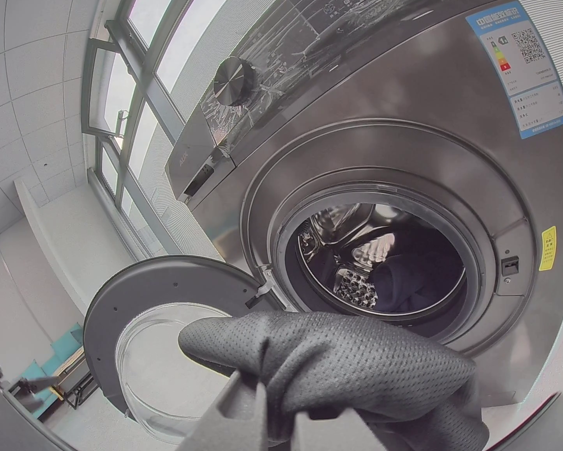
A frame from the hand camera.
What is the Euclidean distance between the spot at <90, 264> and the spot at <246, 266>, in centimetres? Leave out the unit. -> 344.9
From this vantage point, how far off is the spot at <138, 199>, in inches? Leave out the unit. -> 90.2
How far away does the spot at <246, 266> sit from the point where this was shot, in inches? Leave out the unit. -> 16.1
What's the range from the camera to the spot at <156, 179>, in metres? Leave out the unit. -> 1.946
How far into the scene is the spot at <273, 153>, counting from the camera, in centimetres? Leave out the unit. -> 24.2
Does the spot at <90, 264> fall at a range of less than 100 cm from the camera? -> No.
